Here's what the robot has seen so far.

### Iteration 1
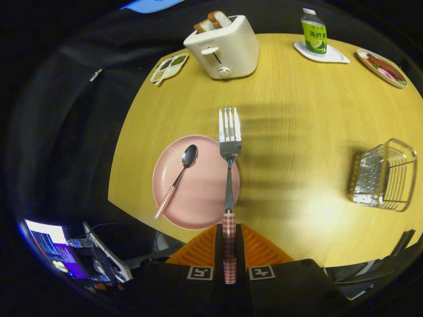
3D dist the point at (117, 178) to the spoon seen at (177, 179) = 32.2 cm
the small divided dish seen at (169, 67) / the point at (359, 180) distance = 69.9 cm

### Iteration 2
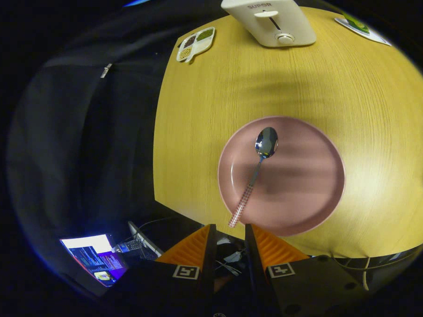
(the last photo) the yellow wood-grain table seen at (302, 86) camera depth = 20.1 cm
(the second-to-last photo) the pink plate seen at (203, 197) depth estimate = 29.7 cm

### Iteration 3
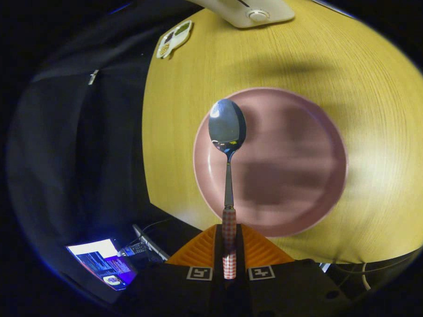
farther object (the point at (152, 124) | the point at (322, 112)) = the point at (152, 124)
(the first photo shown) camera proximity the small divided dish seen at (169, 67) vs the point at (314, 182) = the point at (314, 182)
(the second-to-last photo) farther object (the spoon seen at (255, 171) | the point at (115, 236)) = the point at (115, 236)
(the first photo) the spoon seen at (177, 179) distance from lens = 32.9 cm
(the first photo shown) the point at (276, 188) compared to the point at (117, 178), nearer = the point at (276, 188)
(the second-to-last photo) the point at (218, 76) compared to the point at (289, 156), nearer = the point at (289, 156)
